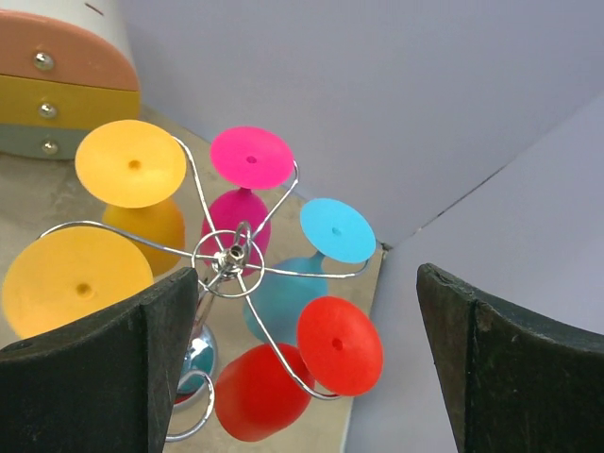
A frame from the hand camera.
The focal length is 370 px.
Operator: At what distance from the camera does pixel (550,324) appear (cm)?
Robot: 9
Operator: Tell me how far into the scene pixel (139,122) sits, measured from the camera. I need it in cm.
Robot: 29
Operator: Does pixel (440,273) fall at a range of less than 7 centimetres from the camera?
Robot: No.
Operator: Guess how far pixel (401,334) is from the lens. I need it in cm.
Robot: 66
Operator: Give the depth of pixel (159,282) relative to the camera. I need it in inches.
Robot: 5
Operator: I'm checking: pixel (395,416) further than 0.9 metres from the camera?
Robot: No.
